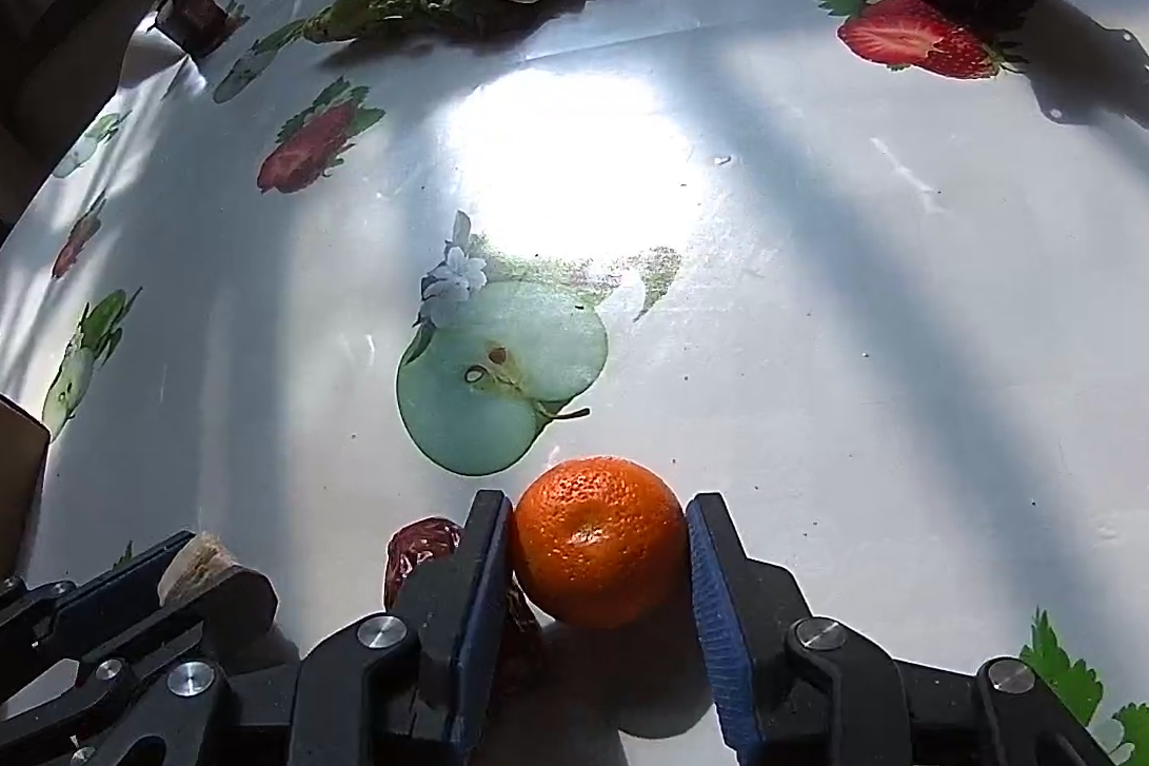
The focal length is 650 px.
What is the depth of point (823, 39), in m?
0.20
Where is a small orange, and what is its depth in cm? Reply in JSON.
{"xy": [599, 543], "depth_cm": 10.6}
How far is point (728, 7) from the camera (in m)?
0.22
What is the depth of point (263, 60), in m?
0.38
